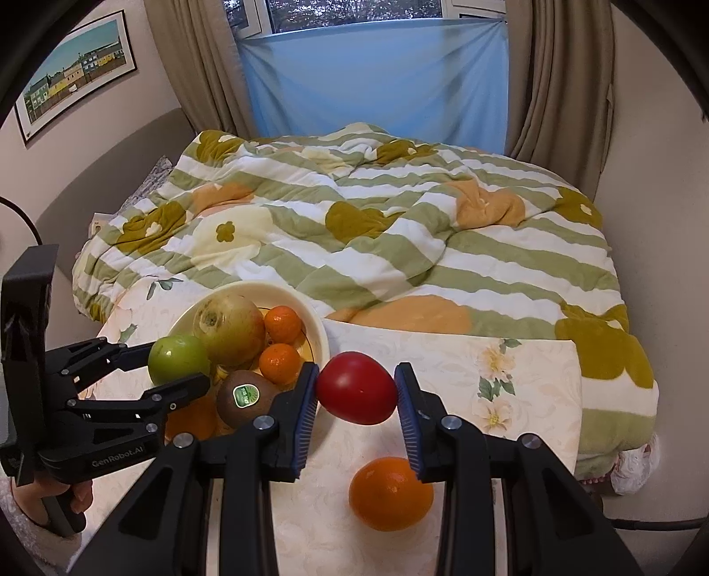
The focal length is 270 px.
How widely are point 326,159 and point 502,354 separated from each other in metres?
0.863

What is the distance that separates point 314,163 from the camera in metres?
0.800

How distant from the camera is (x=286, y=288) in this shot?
26.9cm

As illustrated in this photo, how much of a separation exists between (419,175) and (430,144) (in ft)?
1.015

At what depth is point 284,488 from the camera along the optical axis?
0.182 m

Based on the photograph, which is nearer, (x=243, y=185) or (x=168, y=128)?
(x=243, y=185)

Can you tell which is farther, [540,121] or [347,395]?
[540,121]

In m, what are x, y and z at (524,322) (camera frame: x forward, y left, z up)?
(0.384, -0.277, -0.032)

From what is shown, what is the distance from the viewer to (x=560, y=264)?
49.5 centimetres

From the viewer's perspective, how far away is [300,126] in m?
1.251

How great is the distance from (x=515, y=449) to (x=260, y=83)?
1.702 meters

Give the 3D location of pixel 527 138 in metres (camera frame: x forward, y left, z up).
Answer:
(0.806, -0.714, 0.683)

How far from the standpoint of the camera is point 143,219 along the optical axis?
0.802 m

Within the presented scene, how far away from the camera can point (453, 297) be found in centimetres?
47.8

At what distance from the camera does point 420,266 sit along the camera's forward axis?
20.78 inches

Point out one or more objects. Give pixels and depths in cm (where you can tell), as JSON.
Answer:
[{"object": "blue cloth", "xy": [377, 79], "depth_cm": 95.0}, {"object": "bowl", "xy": [317, 331], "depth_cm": 23.6}, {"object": "floral tablecloth", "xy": [510, 367], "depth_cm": 22.2}, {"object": "loose orange", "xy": [390, 495], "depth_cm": 14.0}, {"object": "red tomato", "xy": [357, 387], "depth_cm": 10.1}, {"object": "striped flowered quilt", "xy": [377, 231]}]

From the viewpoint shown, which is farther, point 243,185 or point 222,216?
point 243,185

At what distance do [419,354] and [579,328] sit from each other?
0.323 metres
